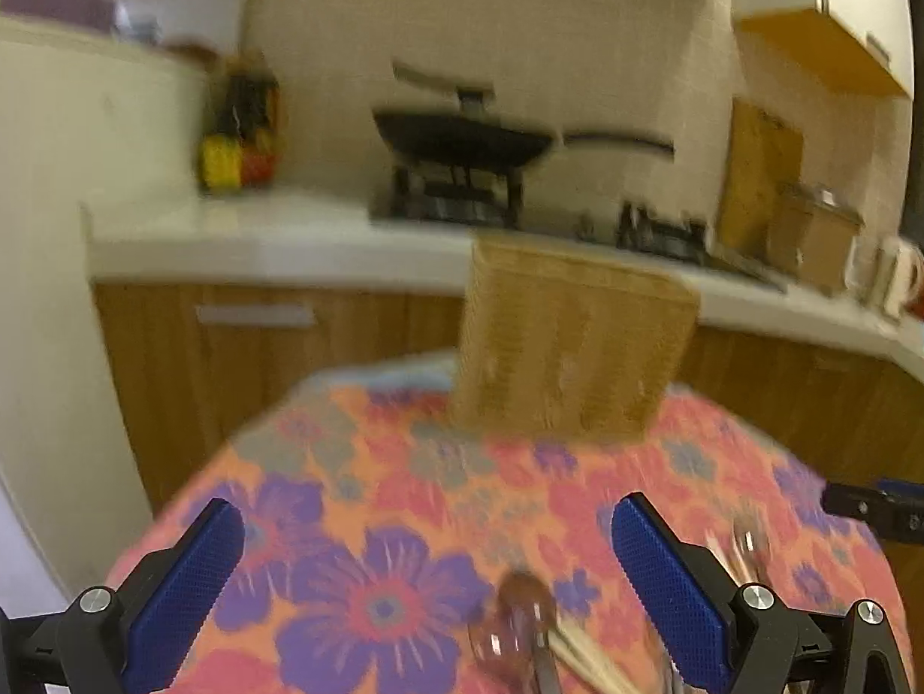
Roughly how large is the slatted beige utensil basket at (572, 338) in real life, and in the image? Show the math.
Physical size ≈ 15.9 cm
Edge pixels: (562, 437), (590, 252)
Size in pixels = √((590 - 562)² + (437 - 252)²) = 187 px
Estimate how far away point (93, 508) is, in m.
0.469
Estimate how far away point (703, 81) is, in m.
0.895
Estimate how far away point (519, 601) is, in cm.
23.8
